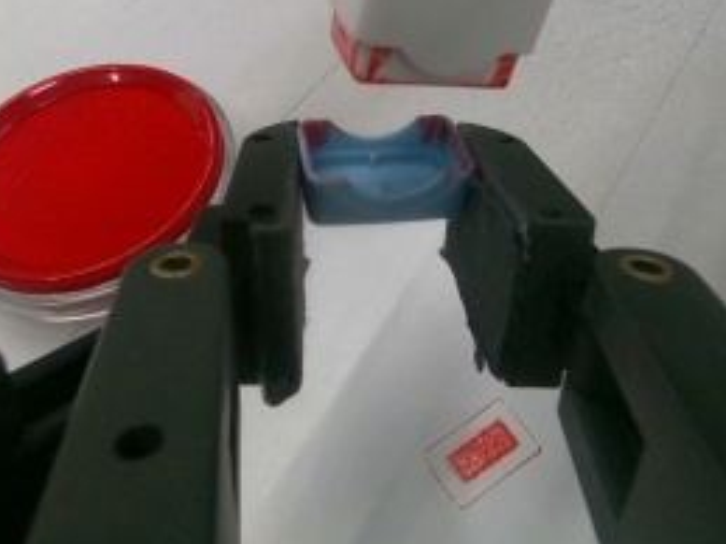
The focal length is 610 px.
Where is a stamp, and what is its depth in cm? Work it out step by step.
Position in the image: (486, 450)
Endpoints: (440, 483), (521, 423)
Apparent size = sqrt((521 - 440)**2 + (483 - 423)**2) = 101 px
True size ~ 2.2 cm
Distance = focal length * true size / apparent size = 610 * 2.2 / 101 = 13.3 cm
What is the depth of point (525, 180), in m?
0.078
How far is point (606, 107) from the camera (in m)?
0.180
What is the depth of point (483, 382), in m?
0.136
